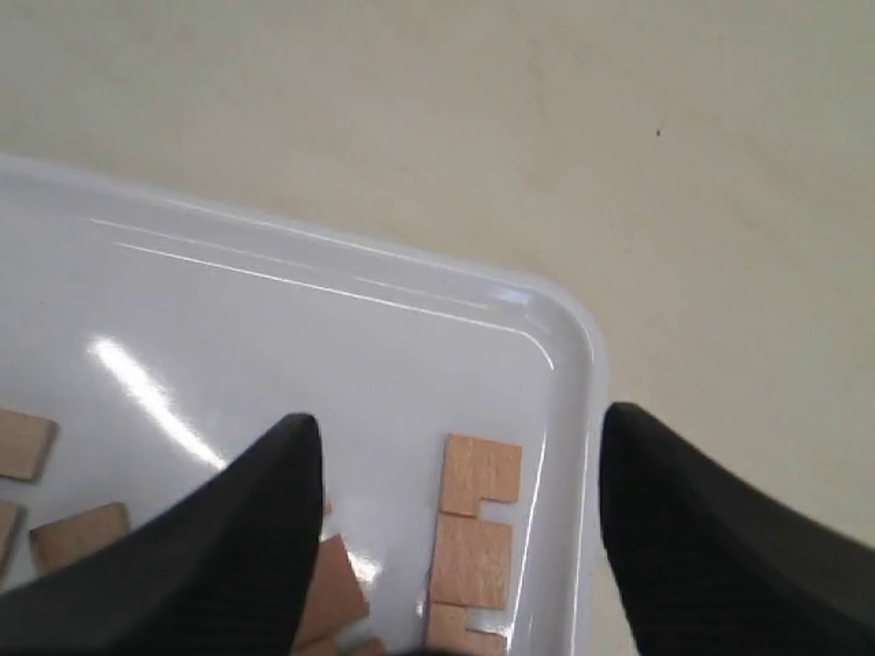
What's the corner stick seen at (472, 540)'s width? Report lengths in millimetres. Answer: 26 mm
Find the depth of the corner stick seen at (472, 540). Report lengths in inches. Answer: 8.6 in
